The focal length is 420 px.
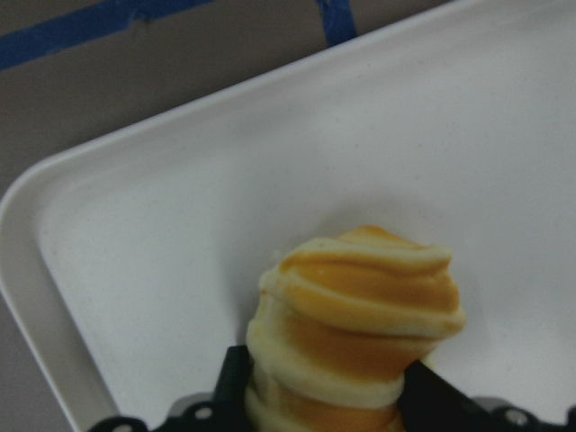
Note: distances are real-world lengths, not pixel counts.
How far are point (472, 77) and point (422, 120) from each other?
0.02 metres

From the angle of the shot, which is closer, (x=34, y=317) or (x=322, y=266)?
(x=322, y=266)

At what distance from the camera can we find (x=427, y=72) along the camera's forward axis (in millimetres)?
133

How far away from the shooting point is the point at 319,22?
13.2 cm

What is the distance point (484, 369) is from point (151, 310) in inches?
4.79

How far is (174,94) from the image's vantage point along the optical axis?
136 mm

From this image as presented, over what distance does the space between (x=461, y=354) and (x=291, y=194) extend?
0.08 m

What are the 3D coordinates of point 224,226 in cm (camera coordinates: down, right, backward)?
(0.3, -2.2, -14.2)

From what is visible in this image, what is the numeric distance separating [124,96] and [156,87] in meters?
0.01

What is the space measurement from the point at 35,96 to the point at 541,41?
0.535 feet

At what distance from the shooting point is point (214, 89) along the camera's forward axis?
136 millimetres

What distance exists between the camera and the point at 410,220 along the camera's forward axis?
14.2 cm

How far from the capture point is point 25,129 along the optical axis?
0.14m

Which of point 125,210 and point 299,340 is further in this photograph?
point 125,210

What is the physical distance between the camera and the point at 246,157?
138 millimetres

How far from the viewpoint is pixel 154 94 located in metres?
0.14

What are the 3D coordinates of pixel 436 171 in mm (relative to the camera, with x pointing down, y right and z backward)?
(-15, 49, -139)

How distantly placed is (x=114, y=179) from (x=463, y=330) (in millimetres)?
131

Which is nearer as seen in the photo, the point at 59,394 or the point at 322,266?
the point at 322,266

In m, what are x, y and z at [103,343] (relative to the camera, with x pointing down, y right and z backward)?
(0.045, -0.067, -0.149)

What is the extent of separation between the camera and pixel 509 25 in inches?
5.13
